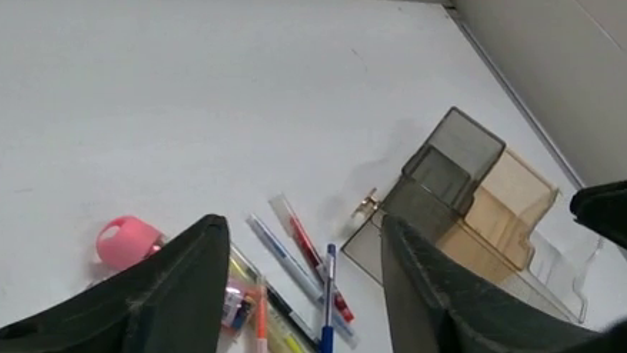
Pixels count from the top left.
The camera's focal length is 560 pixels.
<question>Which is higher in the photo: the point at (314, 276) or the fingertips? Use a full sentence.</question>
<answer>In the photo, the fingertips appear higher than the point at (314, 276).</answer>
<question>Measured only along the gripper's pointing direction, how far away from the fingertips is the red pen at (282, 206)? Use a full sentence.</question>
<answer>The gripper's remaining advance to be level with the red pen at (282, 206) is 236 mm.</answer>
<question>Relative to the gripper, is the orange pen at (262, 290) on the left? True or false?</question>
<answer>True</answer>
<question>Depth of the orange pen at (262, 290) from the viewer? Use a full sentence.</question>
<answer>The camera is separated from the orange pen at (262, 290) by 480 mm.</answer>
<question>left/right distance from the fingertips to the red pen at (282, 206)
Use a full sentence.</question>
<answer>Centering the tool tip on the red pen at (282, 206) calls for a sideways translation of 36 mm left.</answer>
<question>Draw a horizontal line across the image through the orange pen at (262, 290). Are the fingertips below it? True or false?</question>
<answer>False.</answer>
